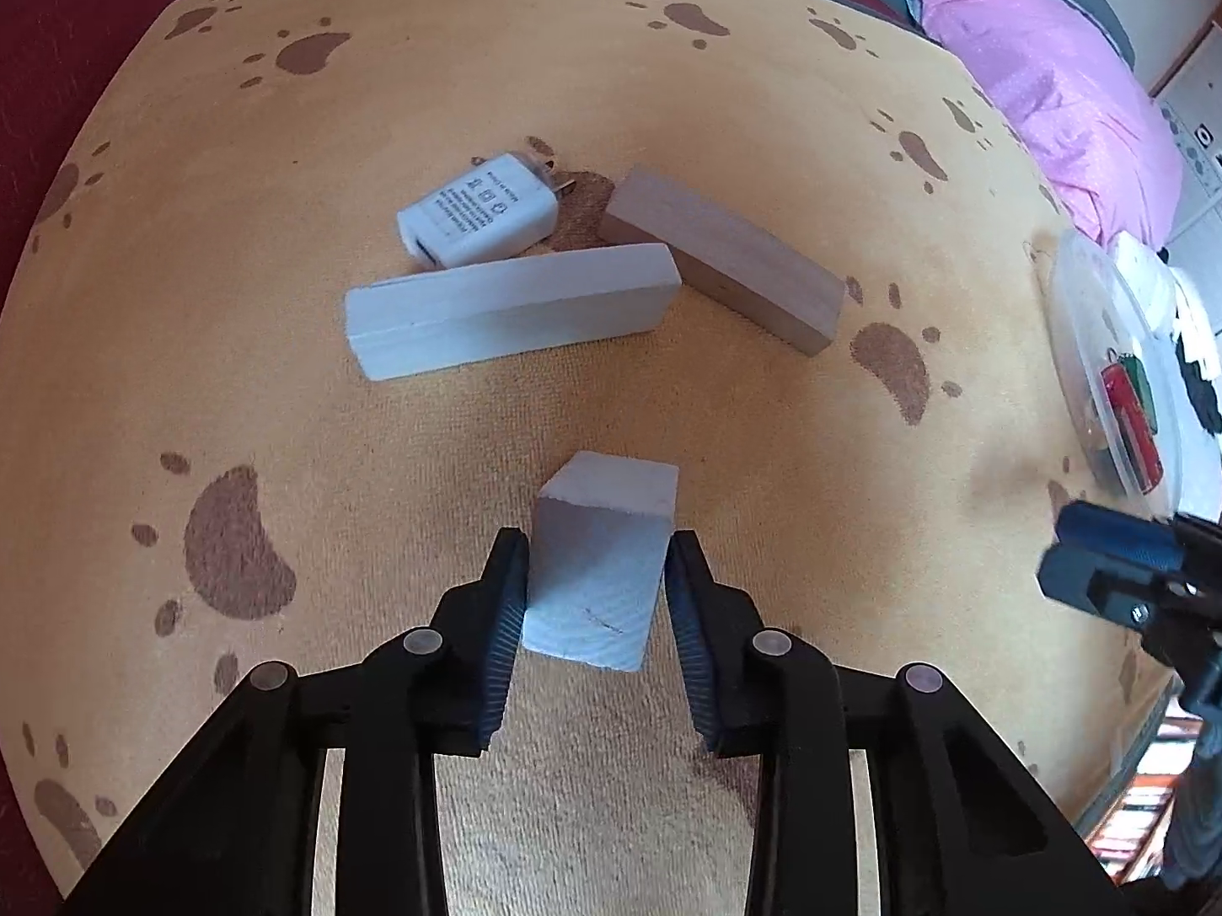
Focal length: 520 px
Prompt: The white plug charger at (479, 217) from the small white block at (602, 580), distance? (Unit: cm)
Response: around 10.7cm

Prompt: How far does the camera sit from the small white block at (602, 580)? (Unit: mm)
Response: around 107mm

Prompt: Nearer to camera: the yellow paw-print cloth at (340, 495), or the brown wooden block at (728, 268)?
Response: the yellow paw-print cloth

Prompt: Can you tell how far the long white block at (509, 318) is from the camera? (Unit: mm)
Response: around 134mm

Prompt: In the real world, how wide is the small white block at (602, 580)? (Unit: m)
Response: around 0.028m

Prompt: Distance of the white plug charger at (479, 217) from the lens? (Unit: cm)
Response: around 14.5cm

